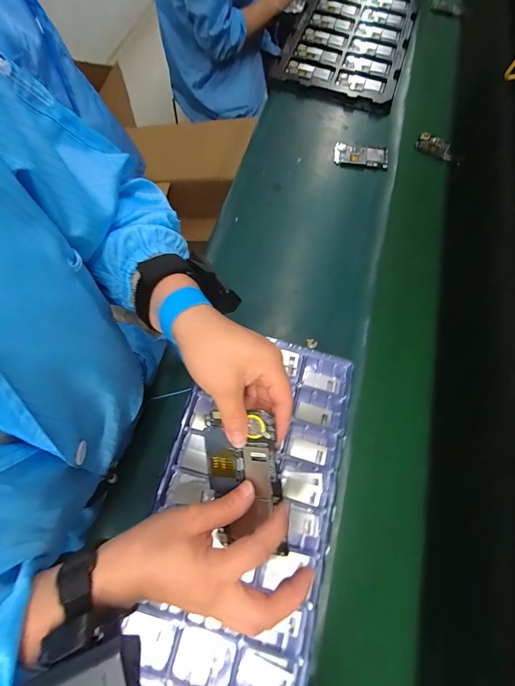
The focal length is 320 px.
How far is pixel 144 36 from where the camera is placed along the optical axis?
139.8cm

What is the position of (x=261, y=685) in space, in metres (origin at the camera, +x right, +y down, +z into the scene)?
(0.004, 0.348, 0.328)

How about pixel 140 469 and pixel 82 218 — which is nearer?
pixel 82 218

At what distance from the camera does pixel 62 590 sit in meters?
0.220

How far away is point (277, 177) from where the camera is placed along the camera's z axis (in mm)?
743

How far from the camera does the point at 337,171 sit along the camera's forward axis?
761mm

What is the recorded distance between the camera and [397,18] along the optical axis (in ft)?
3.101

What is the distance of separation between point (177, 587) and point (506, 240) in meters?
0.968

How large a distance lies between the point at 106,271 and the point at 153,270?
4.4 cm

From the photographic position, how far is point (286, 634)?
342mm

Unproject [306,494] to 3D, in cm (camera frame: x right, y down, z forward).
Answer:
(6.0, 18.3, 39.1)

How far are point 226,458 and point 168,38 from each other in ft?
4.167

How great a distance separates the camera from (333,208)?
0.749 meters

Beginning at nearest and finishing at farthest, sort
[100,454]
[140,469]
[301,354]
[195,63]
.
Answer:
[100,454]
[301,354]
[140,469]
[195,63]

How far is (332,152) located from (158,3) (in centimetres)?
71.6

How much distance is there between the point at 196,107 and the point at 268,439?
1237mm

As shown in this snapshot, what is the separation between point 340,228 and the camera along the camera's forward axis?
753 millimetres

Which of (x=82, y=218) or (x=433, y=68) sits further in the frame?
(x=433, y=68)

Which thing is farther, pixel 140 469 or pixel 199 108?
pixel 199 108

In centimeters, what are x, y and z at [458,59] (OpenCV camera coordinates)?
(67.3, -95.0, 108.4)

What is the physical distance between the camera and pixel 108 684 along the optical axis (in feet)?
0.621

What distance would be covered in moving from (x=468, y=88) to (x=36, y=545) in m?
1.565

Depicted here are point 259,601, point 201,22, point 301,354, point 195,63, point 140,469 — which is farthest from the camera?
point 195,63
